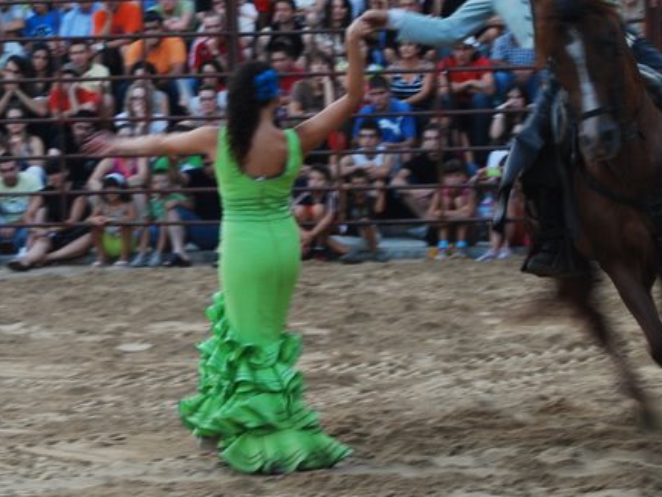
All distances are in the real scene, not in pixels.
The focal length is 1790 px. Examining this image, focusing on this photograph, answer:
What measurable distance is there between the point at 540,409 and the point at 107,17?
23.1ft

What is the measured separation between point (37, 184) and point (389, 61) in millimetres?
2940

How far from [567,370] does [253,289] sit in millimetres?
2578

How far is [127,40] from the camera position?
13.4 m

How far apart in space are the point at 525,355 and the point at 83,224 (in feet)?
16.2

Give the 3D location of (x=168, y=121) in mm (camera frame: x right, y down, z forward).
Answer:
(-1267, -994, 13954)

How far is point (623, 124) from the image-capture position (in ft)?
23.9

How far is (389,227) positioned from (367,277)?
1.38 metres

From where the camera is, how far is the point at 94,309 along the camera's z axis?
37.8 ft

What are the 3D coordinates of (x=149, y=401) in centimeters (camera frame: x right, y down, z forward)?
(-90, 76, 886)

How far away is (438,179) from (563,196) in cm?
578

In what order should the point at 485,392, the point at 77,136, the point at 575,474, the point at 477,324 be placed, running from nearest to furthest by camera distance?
the point at 575,474 < the point at 485,392 < the point at 477,324 < the point at 77,136

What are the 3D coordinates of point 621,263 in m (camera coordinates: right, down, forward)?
(1.20, 0.06, 7.60)

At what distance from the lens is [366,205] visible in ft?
44.5

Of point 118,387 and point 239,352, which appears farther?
point 118,387

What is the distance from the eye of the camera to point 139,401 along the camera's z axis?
886 cm

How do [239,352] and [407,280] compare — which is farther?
[407,280]

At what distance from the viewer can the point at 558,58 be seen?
7.05m

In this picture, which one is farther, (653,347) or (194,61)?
(194,61)

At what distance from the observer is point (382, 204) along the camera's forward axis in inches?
539

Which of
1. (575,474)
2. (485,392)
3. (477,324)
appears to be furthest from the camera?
(477,324)

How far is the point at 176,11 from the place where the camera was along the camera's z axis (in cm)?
1431

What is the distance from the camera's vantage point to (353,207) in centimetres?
1367
